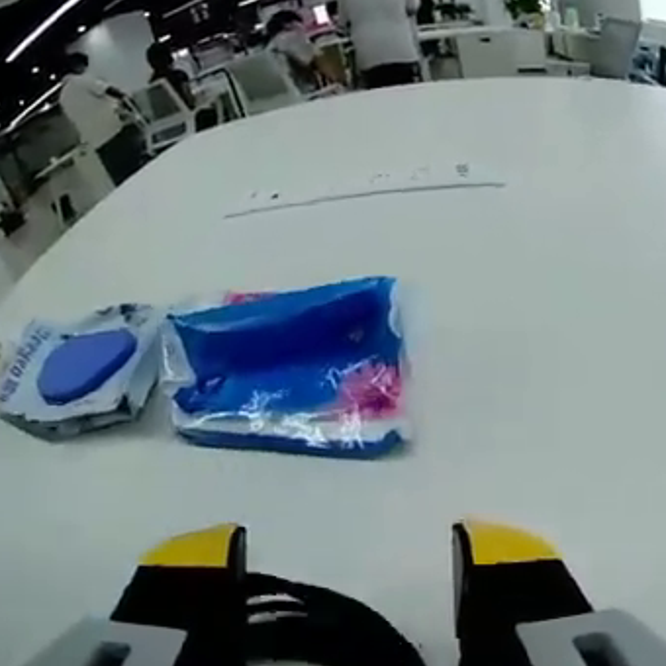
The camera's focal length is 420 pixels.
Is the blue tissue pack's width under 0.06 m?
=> no
